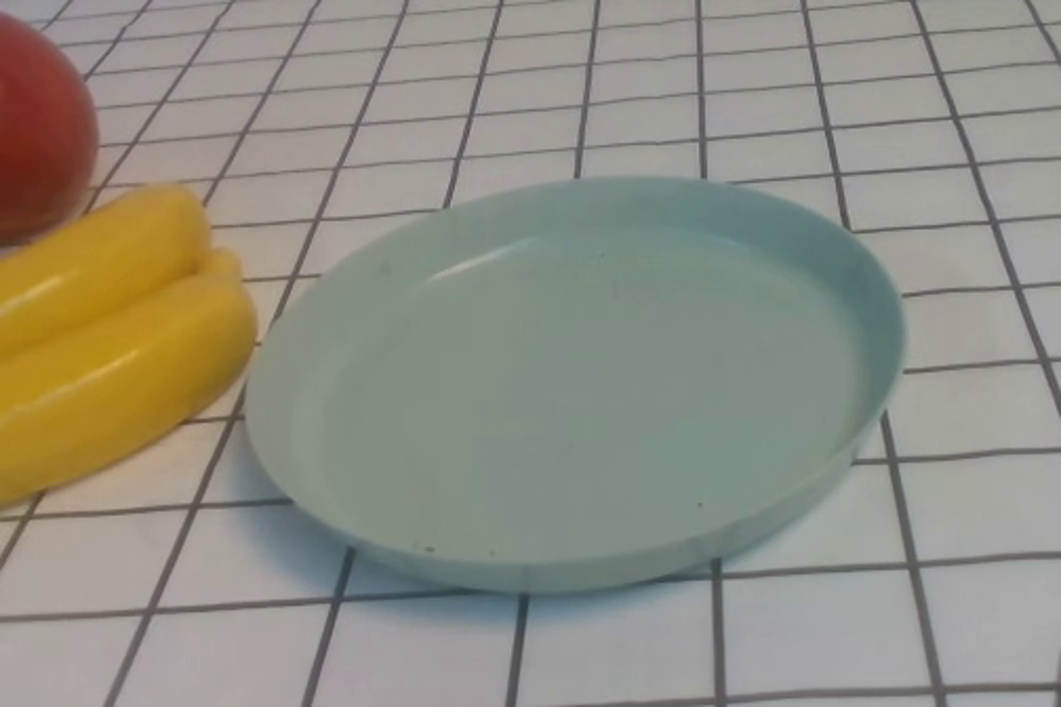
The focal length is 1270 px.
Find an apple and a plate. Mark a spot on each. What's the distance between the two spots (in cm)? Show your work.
Apple: pixel (49, 120), depth ≈ 42.0 cm
Plate: pixel (569, 386), depth ≈ 38.5 cm
Difference in the image plane ≈ 19.4 cm
Depth difference = 42.0 - 38.5 = 3.5 cm
Total distance = √(difference in the image plane² + depth difference²) = √(19.4² + 3.5²) = 19.7 cm
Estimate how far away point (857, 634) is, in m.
0.30
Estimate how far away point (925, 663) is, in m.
0.29
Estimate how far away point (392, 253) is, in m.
0.43
